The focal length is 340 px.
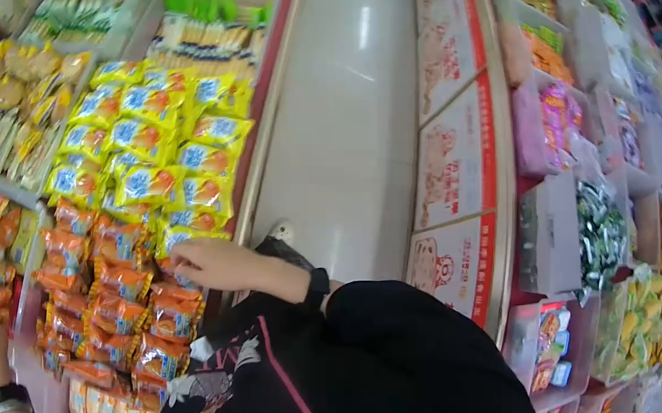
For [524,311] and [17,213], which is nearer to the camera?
[17,213]

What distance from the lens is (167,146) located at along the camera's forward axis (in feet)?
1.541

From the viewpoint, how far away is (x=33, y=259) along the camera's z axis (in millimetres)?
383

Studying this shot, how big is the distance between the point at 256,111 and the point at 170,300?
42.9cm

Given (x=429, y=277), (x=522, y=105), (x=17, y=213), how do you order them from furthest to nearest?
(x=429, y=277), (x=522, y=105), (x=17, y=213)

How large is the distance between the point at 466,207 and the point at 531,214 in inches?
12.47

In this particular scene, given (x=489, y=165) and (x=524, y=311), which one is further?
(x=489, y=165)

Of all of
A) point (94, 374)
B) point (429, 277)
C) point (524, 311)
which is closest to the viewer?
point (94, 374)

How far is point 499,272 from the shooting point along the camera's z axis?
80.6cm

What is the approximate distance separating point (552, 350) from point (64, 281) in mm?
1102

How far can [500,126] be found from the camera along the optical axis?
908 millimetres

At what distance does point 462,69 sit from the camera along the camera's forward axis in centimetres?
118.0

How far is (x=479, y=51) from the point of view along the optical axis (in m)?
1.046

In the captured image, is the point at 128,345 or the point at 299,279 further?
the point at 128,345

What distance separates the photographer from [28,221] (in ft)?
1.442

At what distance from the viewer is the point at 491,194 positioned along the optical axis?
0.941 meters

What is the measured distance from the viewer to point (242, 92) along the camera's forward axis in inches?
21.50

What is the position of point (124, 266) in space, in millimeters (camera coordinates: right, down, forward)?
(-300, 99, 433)

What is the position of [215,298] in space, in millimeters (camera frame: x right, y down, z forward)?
(-227, 191, 643)

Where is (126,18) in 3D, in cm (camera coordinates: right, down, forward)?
(-42.5, -39.2, 54.0)

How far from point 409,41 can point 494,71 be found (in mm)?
949

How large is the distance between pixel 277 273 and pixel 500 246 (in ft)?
2.210

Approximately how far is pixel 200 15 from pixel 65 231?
573 millimetres
